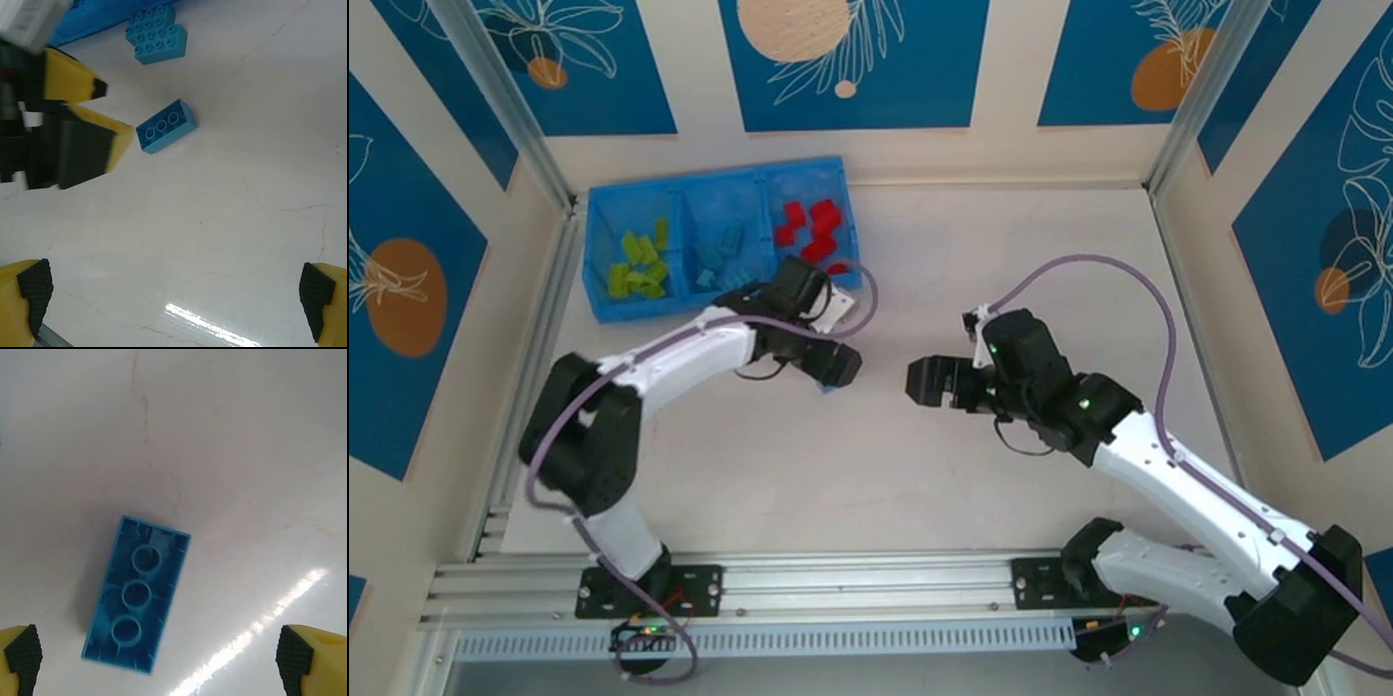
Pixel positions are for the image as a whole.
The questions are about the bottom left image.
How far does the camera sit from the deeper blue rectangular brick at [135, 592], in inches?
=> It's about 5.5 in away.
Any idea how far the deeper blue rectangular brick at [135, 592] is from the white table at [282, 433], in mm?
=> Just about 113 mm.
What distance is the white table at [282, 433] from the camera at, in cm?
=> Maybe 17.5 cm.
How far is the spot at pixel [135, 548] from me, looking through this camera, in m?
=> Looks like 0.139 m.
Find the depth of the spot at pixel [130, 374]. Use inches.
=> Depth: 6.3 in.
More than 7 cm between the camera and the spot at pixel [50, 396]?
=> yes
